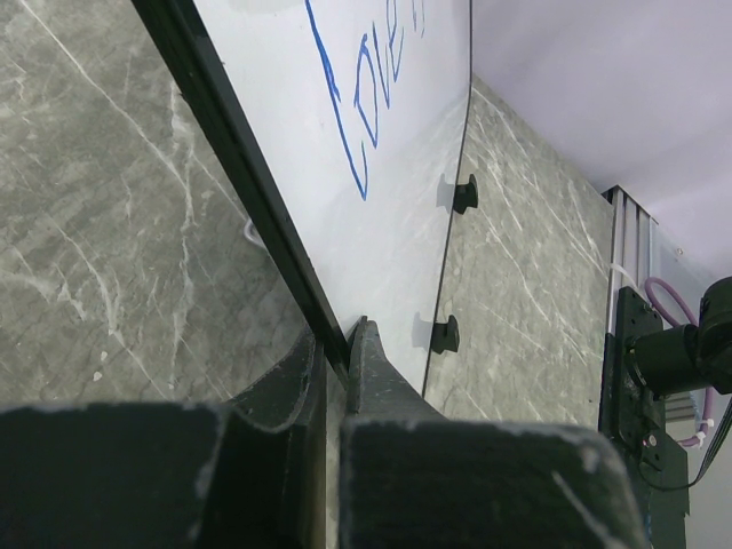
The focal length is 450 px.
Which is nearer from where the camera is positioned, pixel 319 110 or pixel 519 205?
pixel 319 110

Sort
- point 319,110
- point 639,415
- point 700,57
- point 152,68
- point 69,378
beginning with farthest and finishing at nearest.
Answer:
point 700,57 → point 639,415 → point 152,68 → point 69,378 → point 319,110

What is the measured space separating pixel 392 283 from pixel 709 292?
37.6cm

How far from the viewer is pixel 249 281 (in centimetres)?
28.8

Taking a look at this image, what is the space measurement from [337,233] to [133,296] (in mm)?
173

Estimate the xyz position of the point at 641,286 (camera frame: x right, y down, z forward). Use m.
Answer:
(0.348, 0.011, 0.558)

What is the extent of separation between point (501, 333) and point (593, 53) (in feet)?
1.180

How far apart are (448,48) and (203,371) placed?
0.912 ft

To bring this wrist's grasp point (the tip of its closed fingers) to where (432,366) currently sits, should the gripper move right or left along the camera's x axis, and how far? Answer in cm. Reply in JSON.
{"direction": "right", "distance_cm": 5.7}

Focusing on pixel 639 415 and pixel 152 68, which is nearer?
pixel 152 68

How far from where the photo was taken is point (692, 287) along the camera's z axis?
0.632 metres

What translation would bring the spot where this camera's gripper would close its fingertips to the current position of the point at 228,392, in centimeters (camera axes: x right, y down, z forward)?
(-7.1, 4.8, 10.4)

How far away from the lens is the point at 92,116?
0.912 feet

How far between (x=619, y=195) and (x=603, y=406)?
1.126ft

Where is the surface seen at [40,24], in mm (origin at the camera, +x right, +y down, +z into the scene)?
(-208, -163, 285)

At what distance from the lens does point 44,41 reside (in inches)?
11.09

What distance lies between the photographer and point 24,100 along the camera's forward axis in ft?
0.856

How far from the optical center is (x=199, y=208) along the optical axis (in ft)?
0.953

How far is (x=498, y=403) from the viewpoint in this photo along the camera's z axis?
357 mm

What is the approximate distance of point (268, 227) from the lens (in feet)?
0.310

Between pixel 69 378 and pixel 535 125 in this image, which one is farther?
pixel 535 125

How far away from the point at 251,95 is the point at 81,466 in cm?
6.9

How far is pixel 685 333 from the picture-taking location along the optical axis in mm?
427

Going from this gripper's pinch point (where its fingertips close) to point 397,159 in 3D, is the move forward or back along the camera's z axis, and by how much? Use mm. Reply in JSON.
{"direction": "forward", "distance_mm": 44}

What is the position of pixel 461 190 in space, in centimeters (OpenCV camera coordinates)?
(9.0, -8.1, 41.6)

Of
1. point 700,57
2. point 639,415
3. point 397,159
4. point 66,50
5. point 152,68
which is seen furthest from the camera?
point 700,57

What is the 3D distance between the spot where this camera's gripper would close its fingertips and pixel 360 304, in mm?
10
